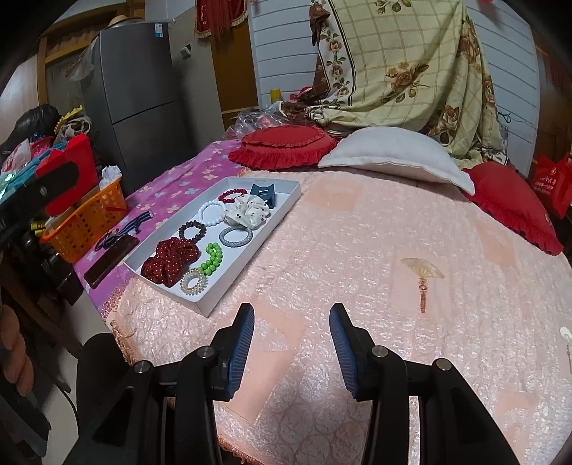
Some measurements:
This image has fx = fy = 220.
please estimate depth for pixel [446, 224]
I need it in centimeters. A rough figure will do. 36cm
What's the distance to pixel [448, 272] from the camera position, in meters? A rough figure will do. 0.28m
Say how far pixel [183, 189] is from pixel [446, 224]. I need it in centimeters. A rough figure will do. 70cm
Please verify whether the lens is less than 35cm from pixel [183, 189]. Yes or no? No
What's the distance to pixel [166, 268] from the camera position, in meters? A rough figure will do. 0.30m
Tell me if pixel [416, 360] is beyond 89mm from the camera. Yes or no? Yes
